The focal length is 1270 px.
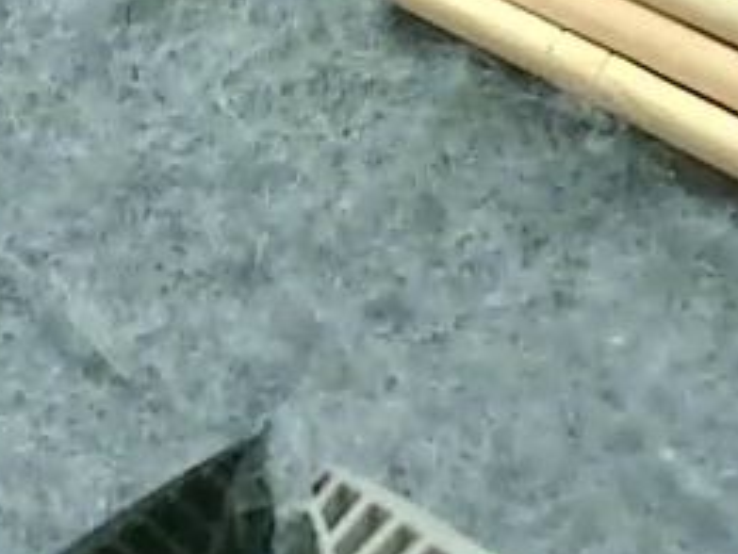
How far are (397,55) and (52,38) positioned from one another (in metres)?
0.041

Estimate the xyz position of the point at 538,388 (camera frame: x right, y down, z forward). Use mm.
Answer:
(18, 12, 139)

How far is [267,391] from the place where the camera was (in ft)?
0.466

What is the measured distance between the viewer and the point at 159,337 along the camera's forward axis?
0.144 meters

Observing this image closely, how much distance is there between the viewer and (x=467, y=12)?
14.0 centimetres

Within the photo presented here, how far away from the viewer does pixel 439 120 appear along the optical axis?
0.470 ft

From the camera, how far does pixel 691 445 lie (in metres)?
0.137

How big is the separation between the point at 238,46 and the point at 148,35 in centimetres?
1.1

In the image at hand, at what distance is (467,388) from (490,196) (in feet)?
0.070

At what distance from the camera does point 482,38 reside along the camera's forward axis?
14.1 centimetres

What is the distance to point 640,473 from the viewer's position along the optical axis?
0.450 feet

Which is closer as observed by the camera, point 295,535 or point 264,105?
point 295,535

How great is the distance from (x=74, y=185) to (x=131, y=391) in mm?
25

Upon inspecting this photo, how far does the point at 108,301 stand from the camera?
145 millimetres

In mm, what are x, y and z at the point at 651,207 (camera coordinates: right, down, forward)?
(31, -8, 140)

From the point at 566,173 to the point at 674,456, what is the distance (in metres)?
0.032

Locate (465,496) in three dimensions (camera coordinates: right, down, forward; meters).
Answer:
(0.010, 0.024, 0.139)

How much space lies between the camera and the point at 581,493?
0.137 metres

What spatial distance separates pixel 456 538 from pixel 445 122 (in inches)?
1.99
